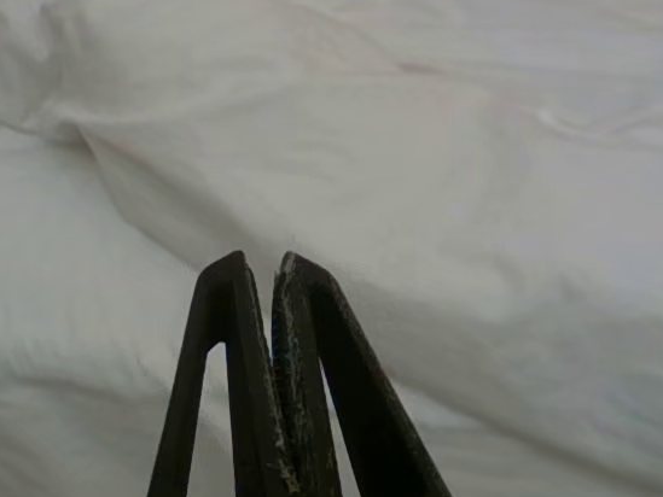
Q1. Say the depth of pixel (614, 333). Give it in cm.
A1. ~43.1 cm

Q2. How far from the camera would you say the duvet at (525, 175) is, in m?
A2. ~0.487 m

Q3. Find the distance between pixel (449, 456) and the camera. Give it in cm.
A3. ~47.5 cm

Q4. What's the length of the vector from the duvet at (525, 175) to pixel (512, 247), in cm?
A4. ~5.7 cm

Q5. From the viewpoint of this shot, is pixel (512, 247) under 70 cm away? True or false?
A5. True

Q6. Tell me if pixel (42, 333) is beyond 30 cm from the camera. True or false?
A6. True

